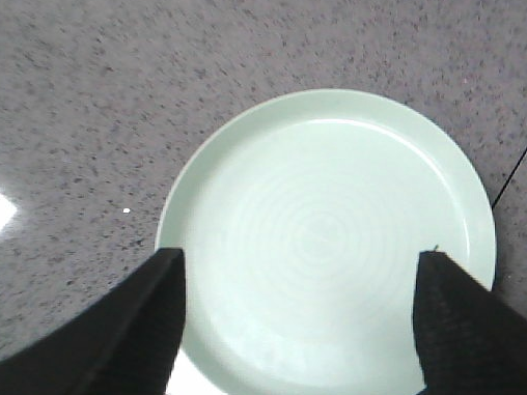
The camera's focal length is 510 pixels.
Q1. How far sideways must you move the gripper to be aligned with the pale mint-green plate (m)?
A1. 0.004 right

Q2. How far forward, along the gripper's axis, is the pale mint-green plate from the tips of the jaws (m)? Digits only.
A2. 0.184

